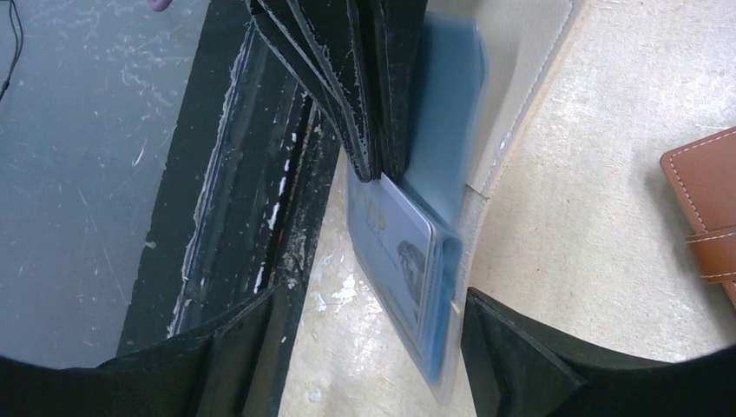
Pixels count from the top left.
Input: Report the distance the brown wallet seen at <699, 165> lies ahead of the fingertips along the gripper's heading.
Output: 0.045 m from the fingertips.
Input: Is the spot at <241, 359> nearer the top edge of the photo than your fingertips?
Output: No.
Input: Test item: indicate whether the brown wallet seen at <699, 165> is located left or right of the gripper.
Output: Should be right.
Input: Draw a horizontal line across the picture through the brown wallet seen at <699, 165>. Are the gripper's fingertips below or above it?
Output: In the picture, the gripper's fingertips are below the brown wallet seen at <699, 165>.
